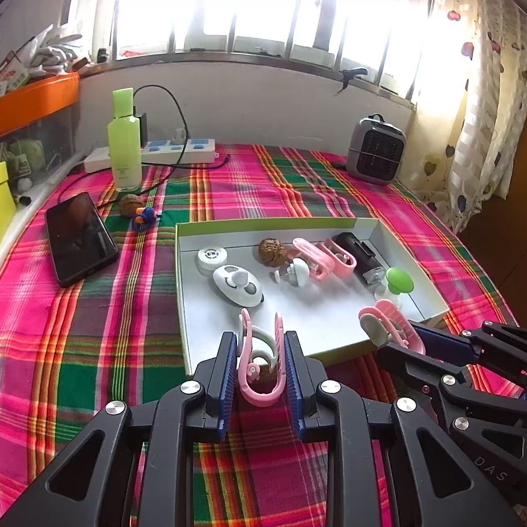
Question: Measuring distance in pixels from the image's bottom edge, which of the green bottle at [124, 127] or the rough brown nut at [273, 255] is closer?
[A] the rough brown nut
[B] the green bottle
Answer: A

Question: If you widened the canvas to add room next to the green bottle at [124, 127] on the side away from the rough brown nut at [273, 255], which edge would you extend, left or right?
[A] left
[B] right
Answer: A

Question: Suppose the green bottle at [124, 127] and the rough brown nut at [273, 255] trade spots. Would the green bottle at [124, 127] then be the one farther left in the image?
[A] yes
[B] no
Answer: B

